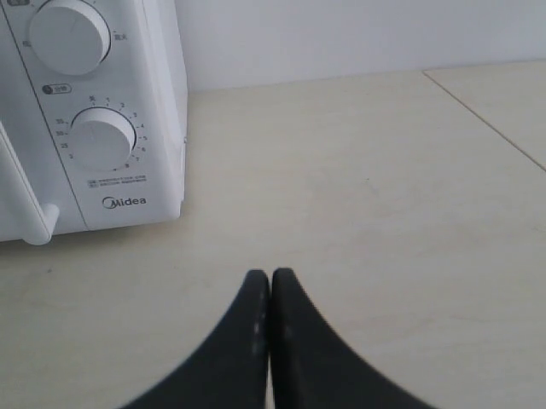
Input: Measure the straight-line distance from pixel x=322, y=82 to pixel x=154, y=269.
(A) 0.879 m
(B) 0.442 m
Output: (B)
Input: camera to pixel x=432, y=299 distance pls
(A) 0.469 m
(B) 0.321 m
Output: (B)
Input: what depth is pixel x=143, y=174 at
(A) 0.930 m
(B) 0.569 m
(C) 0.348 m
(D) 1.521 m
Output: (C)
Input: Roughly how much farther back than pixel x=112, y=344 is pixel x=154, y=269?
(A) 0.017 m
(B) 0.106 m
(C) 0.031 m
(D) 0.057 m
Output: (D)
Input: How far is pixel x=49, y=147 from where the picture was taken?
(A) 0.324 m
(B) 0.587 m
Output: (A)
